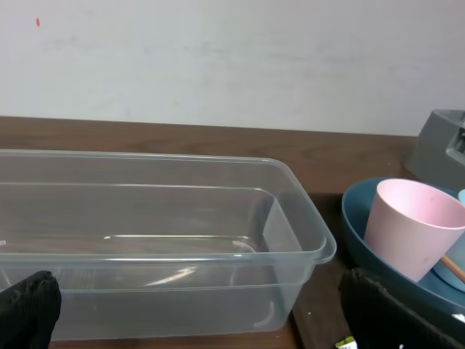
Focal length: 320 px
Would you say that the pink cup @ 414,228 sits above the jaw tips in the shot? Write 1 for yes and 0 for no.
1.
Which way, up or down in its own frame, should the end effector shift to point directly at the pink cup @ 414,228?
The gripper should go down.
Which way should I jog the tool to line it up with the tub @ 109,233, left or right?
My answer: left.
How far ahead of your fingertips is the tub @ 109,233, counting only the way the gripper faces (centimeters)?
That'd be 20.3 centimeters.
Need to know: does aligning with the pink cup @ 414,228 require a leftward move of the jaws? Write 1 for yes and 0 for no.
0
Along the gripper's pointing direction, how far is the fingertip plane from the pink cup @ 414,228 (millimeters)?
That'd be 144 millimeters.
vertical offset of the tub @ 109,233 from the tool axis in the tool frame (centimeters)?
Move the gripper 13.1 centimeters down.
